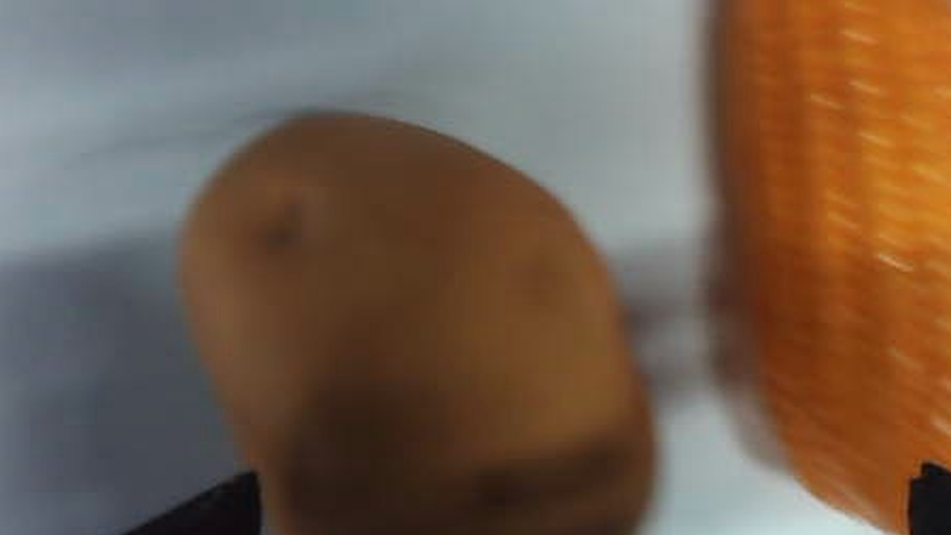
False or true: from the camera, it is false that the potato is right of the corn? true
If a sideways scanning beam hits the potato after the corn, is it travelling toward the left or right? left
